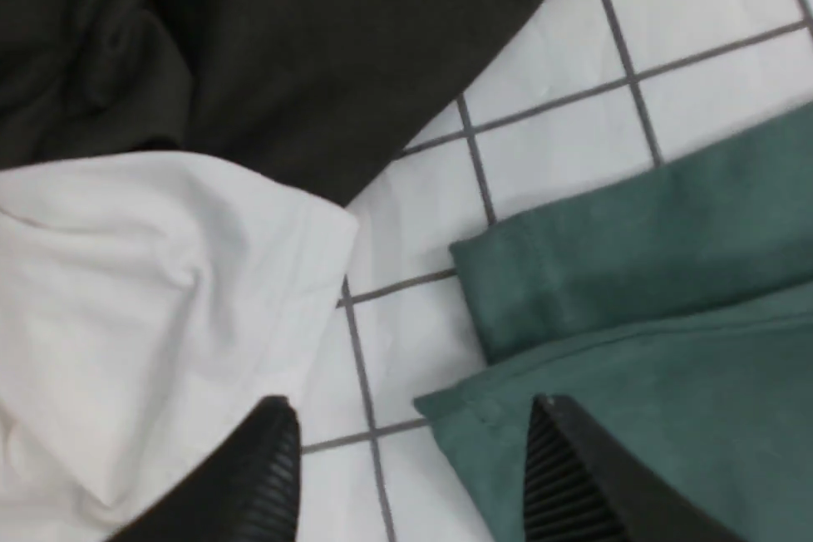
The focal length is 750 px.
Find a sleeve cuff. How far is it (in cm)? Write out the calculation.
Pixel: (519, 286)
Opposite edges: (488, 232), (526, 349)
Size in pixels = √((526 − 488)² + (349 − 232)²) = 123 px
Physical size ≈ 3.4 cm
Depth = focal length × physical size ÷ size in pixels = 750 × 3.4 ÷ 123 = 20.7 cm
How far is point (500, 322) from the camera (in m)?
0.206
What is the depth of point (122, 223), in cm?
19.6
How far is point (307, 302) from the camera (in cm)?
20.3
